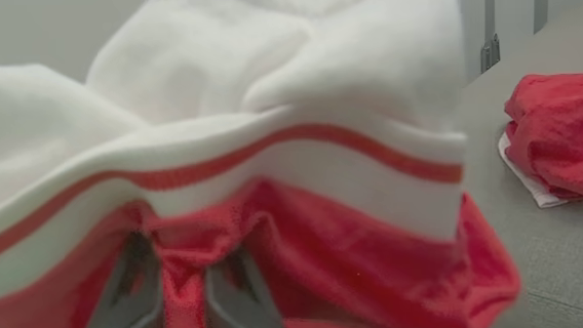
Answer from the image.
How far into the scene is the point at (x=444, y=23), counting from the camera?
Answer: approx. 8.4 cm
Tell me which of the point at (x=564, y=218) and the point at (x=372, y=118) sits nearer to the lens.
Answer: the point at (x=372, y=118)
What's the camera depth reading for the point at (x=444, y=63)?
Answer: approx. 8.3 cm
depth of the point at (x=345, y=60)
Answer: approx. 8.2 cm
Does the point at (x=49, y=278) lie beyond 6.3 cm of the camera?
Answer: yes
